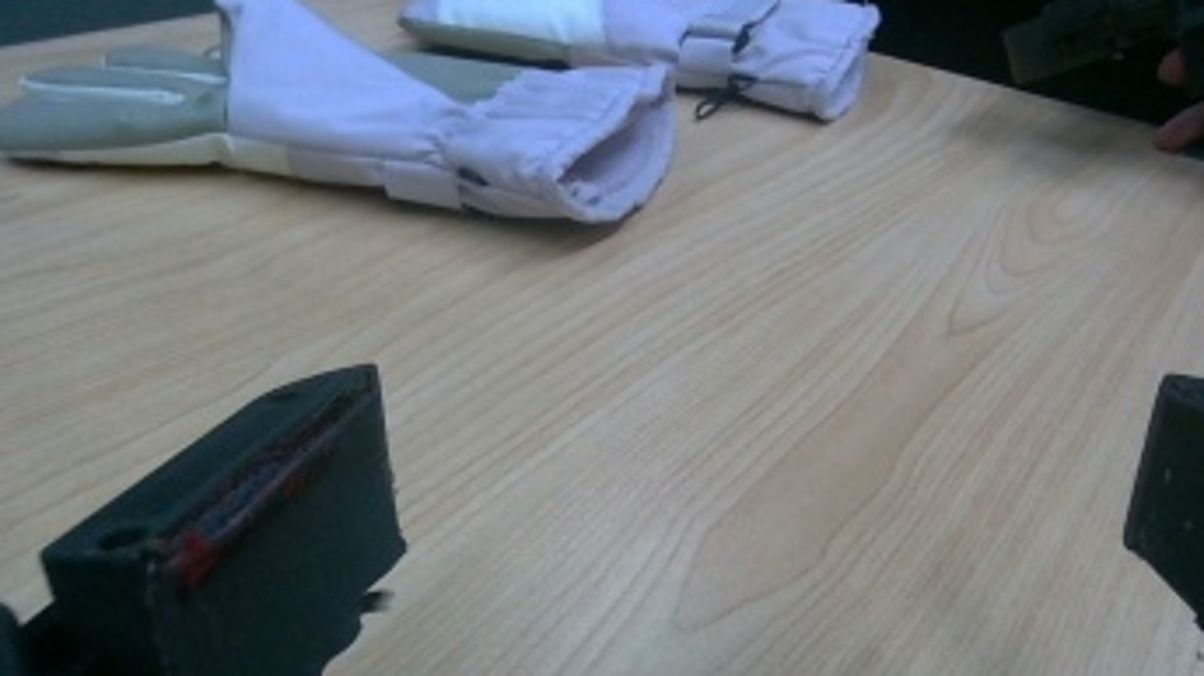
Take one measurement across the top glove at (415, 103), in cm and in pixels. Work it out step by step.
Real size ≈ 22.4 cm
Opposite edges: (107, 66), (670, 135)
Apparent size = √((670 - 107)² + (135 - 66)²) = 567 px
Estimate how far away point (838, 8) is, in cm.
38.9
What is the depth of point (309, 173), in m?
0.266
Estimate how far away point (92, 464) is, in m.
0.169
